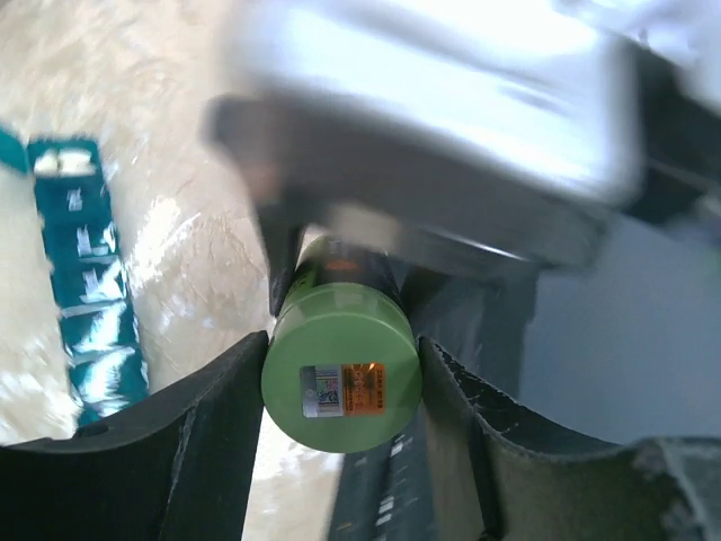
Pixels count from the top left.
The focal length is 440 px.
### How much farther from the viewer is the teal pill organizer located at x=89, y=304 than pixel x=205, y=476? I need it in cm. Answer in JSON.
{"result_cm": 17.5}

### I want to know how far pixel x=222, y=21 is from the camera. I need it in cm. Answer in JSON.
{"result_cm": 38.6}

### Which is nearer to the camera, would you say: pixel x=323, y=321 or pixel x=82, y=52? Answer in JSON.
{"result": "pixel x=323, y=321"}

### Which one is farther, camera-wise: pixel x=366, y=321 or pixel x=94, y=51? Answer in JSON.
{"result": "pixel x=94, y=51"}

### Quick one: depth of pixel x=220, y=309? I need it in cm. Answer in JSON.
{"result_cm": 31.7}

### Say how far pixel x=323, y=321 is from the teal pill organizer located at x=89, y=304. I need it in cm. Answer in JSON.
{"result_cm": 20.6}

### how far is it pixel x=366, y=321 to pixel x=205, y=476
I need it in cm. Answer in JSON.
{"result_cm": 5.8}

